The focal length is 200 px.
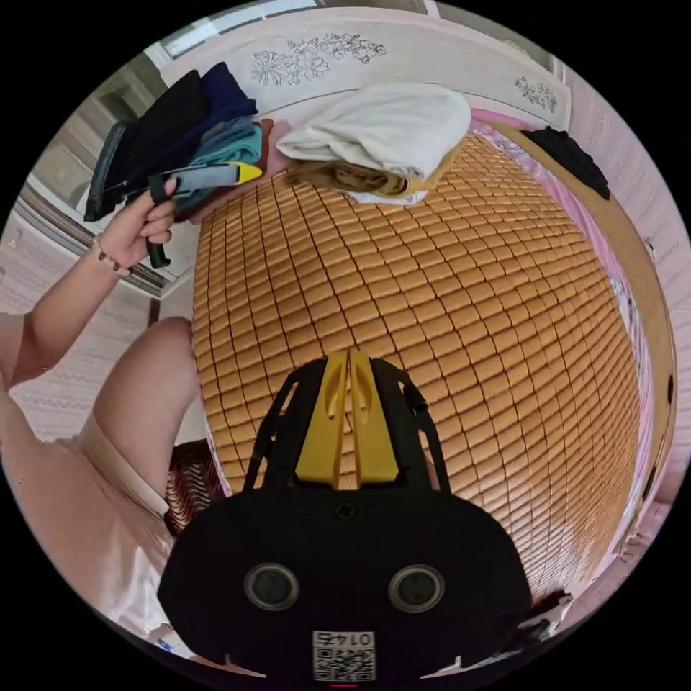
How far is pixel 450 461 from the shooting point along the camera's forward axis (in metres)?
0.206

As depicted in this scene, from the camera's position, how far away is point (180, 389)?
0.291 m

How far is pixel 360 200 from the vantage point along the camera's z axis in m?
0.302

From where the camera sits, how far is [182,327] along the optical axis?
0.313 meters

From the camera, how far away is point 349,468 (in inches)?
8.61
